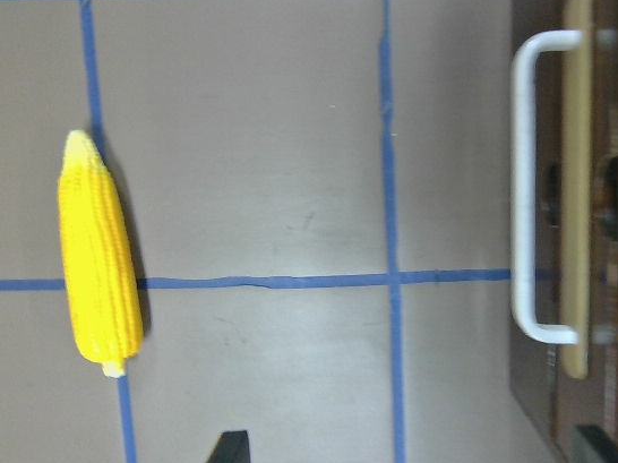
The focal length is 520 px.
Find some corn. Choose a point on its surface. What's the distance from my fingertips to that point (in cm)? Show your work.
Where the fingertips would meet: at (405, 439), depth: about 16.0 cm
Corn: at (99, 274), depth: about 41.0 cm
Ahead = object depth - fingertip depth = 41.0 - 16.0 = 25.0 cm
Right of the fingertips: about -22.0 cm
Down from the fingertips: about -3.9 cm
Total distance = sqrt(ahead^2 + right^2 + down^2) = sqrt(25.0^2 + (-22.0)^2 + (-3.9)^2) = 33.5 cm
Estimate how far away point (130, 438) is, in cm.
47.2
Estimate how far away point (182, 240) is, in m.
0.449
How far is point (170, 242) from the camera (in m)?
0.449
